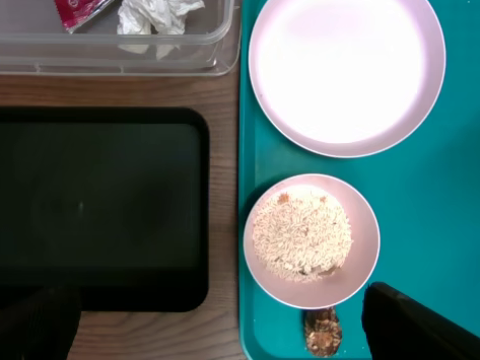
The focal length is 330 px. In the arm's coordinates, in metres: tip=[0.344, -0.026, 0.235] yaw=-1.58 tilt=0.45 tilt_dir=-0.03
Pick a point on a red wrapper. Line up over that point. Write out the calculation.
Red wrapper: pixel (74, 11)
Spot straight below the gripper: (219, 209)
Offset right in the image ~ -0.132 m
Offset up in the image ~ 0.180 m
Image right, in the arm's axes = (cos(yaw), sin(yaw)) = (cos(-1.58), sin(-1.58)) = (-0.009, -1.000)
Image up, in the arm's axes = (-sin(yaw), cos(yaw)) = (1.000, -0.009)
Move = offset right * image right + offset up * image up = -0.132 * (-0.009, -1.000) + 0.180 * (1.000, -0.009) = (0.181, 0.130) m
Goal = tip + move = (0.344, -0.026) + (0.181, 0.130) = (0.525, 0.104) m
Length of the move = sqrt(0.181**2 + 0.130**2) = 0.223 m
Lined up already (within 0.02 m)? 0.223 >= 0.02, so no
